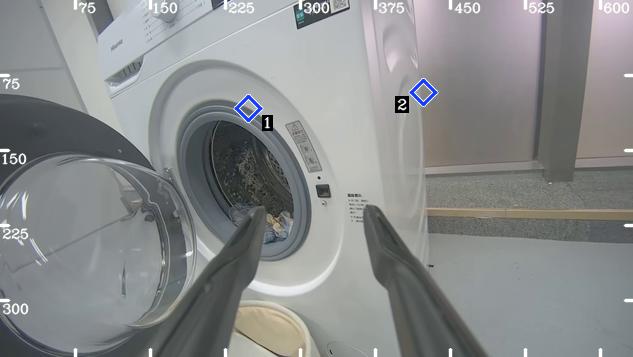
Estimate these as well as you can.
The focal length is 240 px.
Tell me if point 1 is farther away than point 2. no
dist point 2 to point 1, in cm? about 92.8 cm
